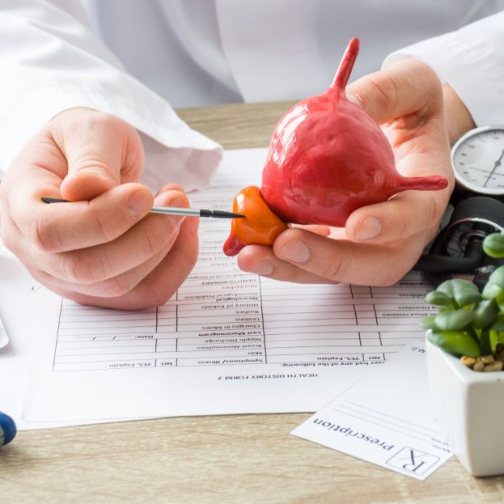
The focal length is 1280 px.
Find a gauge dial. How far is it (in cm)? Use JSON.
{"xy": [500, 160], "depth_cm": 69.8}
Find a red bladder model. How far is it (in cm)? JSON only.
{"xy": [321, 167], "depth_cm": 57.7}
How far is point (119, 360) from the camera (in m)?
0.611
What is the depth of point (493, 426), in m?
0.509
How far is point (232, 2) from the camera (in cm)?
92.5
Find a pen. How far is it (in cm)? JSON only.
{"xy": [171, 209], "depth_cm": 59.7}
